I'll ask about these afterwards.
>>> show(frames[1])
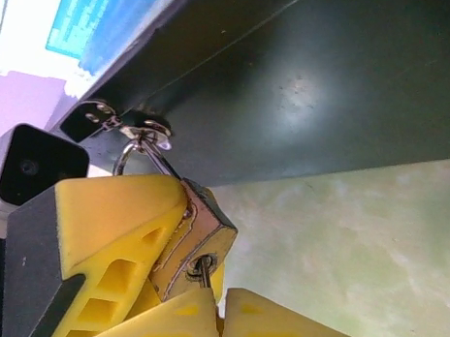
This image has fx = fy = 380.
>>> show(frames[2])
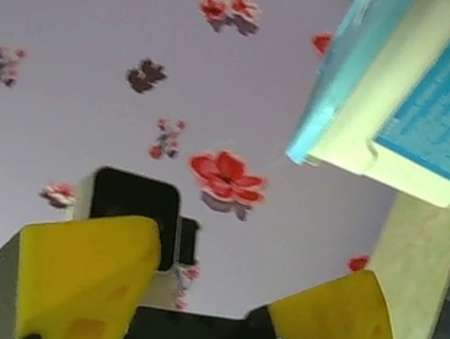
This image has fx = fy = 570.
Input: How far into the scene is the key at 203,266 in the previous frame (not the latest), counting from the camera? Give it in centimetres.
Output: The distance from the camera to the key at 203,266 in the previous frame (not the latest) comes out to 10.8 cm.
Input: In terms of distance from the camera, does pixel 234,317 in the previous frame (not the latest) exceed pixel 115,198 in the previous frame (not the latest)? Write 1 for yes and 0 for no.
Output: 0
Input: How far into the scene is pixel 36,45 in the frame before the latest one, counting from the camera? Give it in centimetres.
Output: The distance between the lens and pixel 36,45 in the frame before the latest one is 42.4 cm.
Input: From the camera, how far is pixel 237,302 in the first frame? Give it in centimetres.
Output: The photo places pixel 237,302 in the first frame at a depth of 8.3 cm.
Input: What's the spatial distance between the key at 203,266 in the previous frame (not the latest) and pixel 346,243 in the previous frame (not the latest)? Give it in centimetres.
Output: The key at 203,266 in the previous frame (not the latest) and pixel 346,243 in the previous frame (not the latest) are 9.1 cm apart.
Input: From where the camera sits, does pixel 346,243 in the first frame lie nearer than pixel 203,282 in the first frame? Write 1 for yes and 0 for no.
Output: 0
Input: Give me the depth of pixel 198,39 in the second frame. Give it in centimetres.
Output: Pixel 198,39 in the second frame lies at roughly 87.7 cm from the camera.
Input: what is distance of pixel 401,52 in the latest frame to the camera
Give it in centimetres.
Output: The distance between the lens and pixel 401,52 in the latest frame is 46.1 cm.
